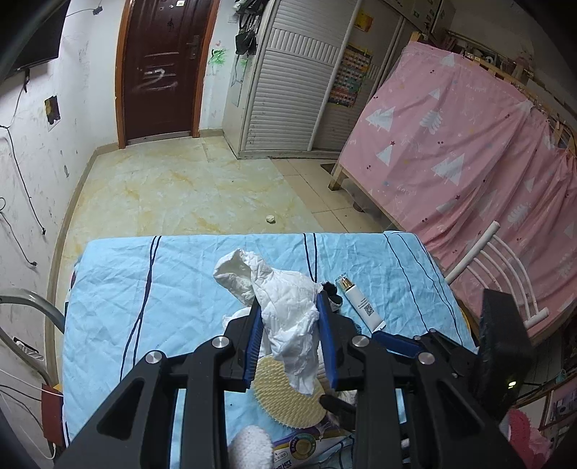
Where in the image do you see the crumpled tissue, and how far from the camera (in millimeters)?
(285, 307), 105 millimeters

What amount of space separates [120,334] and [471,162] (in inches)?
61.97

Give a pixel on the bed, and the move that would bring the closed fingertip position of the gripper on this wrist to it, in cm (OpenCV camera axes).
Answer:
(144,289), offset (-16.2, 1.4, 7.6)

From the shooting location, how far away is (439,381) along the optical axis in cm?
5.1

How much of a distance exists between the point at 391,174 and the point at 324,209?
1.912 ft

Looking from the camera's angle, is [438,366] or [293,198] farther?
[293,198]

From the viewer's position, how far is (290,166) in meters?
2.029

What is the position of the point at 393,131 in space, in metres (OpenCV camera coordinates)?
(0.717, -0.790, 1.267)

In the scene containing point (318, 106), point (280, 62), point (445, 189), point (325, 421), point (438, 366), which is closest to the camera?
point (438, 366)

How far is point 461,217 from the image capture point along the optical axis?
1.020 metres

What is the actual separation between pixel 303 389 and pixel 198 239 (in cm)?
23.1

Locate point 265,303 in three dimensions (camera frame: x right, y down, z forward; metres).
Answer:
(-0.012, 0.029, 0.108)

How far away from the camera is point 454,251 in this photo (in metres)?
1.111

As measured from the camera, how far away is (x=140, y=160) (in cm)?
157.4

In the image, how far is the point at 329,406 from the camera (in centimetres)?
13.0

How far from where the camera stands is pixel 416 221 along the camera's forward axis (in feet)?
4.113

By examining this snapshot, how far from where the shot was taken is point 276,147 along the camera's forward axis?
197.7 cm

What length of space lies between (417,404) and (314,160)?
7.884 ft

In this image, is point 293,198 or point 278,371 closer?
point 278,371
